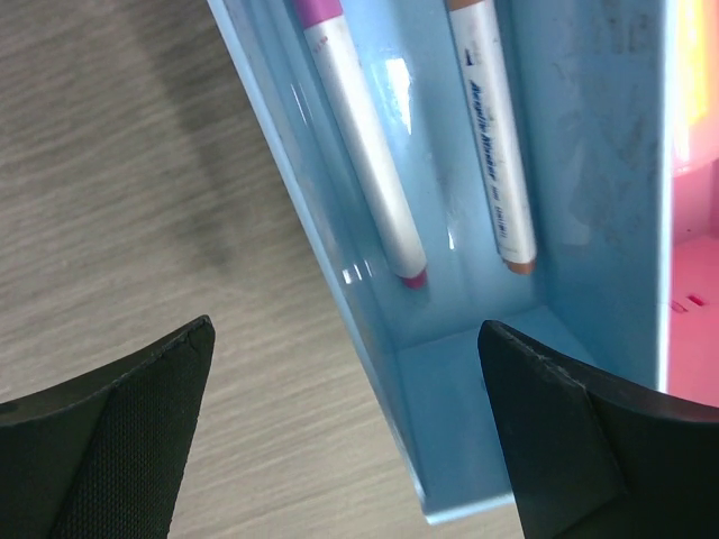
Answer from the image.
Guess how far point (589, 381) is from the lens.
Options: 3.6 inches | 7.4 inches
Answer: 3.6 inches
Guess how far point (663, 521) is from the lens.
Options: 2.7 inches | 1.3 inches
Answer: 2.7 inches
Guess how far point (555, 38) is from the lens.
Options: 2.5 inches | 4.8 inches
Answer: 4.8 inches
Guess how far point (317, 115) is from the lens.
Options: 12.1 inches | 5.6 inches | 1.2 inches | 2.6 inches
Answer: 5.6 inches
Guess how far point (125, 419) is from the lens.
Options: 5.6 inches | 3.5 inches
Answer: 3.5 inches
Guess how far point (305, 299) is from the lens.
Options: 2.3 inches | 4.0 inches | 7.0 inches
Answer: 7.0 inches
